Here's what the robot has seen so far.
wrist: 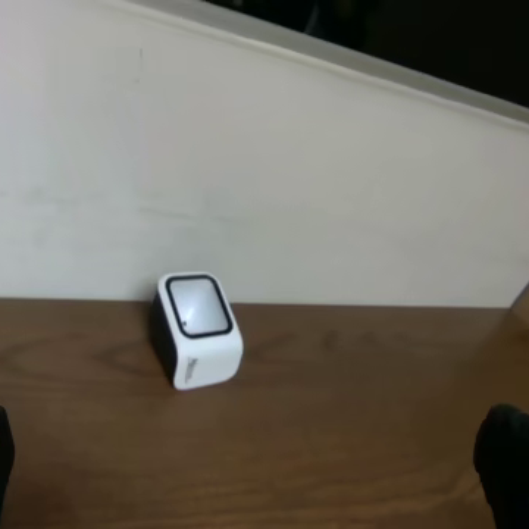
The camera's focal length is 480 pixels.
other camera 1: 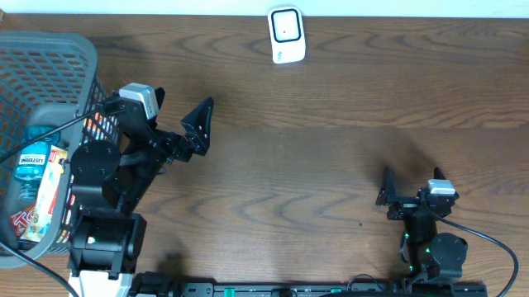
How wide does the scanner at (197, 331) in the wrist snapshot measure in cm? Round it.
around 10 cm

